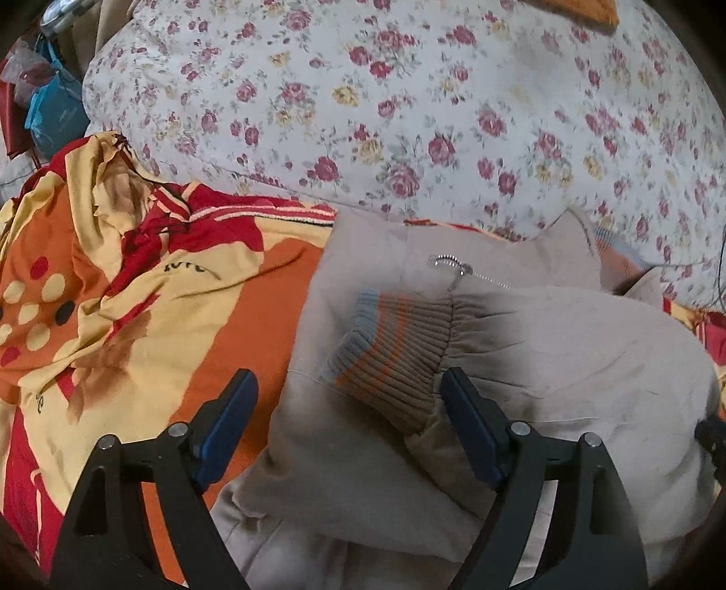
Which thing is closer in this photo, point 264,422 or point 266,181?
point 264,422

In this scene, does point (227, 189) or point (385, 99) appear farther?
point (227, 189)

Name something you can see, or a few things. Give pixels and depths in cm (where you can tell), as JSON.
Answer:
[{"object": "ribbed brown cuff", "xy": [389, 358]}, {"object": "beige zip-up jacket", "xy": [566, 362]}, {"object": "blue bag", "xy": [54, 114]}, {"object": "floral quilt", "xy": [408, 114], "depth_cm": 21.1}]

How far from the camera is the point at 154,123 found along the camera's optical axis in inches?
10.26

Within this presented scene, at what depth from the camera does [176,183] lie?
0.292m

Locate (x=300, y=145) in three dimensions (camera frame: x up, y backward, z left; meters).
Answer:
(0.151, -0.245, 0.050)

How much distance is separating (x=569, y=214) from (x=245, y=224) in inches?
12.16

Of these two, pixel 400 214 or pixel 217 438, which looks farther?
pixel 400 214

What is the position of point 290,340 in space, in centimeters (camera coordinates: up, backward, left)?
(-2.5, -16.9, 3.7)

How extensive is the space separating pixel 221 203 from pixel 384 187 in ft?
0.597

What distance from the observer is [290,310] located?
0.612 feet

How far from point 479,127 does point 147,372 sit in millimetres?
325

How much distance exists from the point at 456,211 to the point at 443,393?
0.619ft

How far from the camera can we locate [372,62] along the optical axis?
201 millimetres

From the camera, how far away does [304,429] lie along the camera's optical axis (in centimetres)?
10.6

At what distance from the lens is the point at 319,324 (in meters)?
0.141

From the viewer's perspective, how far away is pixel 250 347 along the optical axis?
16.5 centimetres

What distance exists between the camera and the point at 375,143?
0.746 ft
